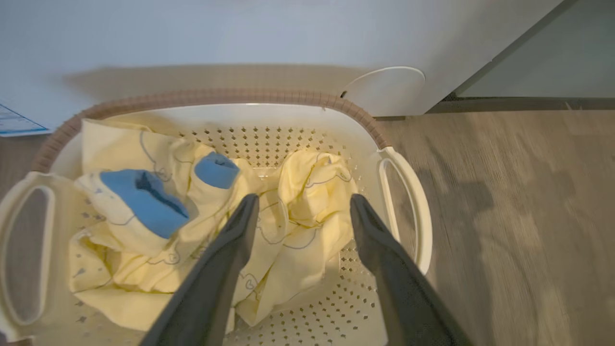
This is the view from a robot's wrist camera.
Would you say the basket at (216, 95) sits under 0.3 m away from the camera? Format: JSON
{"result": true}
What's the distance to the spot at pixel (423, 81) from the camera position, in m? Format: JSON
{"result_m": 0.280}
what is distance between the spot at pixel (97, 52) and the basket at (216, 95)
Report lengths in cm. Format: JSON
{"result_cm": 11.1}
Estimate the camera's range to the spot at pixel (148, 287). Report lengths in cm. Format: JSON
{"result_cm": 21.6}
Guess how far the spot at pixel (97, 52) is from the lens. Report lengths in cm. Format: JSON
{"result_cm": 20.1}
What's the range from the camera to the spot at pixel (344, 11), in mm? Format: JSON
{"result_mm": 181}
